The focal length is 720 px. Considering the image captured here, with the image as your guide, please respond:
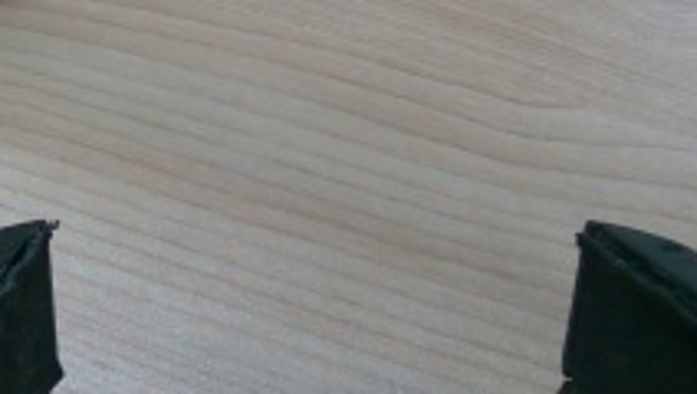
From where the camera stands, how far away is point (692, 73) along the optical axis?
18.7 centimetres

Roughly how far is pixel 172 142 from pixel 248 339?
0.166ft

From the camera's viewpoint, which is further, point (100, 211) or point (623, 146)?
point (623, 146)

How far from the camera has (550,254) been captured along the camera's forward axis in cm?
15.1

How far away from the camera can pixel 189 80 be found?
169mm

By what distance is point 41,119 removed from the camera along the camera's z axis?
0.157m

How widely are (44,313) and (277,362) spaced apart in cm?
5.4

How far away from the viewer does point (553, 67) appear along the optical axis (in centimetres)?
18.3

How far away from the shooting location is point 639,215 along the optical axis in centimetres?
16.0

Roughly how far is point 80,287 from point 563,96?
119 mm

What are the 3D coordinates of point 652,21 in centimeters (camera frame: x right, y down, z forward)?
(7.7, -4.5, 19.7)

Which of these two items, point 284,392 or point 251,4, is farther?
point 251,4

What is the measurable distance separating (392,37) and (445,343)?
82mm

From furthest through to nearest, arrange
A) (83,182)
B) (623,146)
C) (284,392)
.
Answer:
(623,146) → (83,182) → (284,392)

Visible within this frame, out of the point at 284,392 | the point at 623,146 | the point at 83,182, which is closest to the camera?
the point at 284,392

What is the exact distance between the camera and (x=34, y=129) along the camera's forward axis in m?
0.155

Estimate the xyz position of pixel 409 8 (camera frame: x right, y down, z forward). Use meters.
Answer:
(0.015, -0.049, 0.191)

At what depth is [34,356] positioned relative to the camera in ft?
0.270

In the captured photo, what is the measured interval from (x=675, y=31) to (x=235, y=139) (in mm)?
117

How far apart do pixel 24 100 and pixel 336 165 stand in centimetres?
7.5

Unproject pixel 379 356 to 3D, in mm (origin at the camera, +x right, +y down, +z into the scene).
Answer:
(5, 30, 134)

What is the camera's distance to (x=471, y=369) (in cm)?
13.5

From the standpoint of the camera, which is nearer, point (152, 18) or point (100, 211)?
point (100, 211)
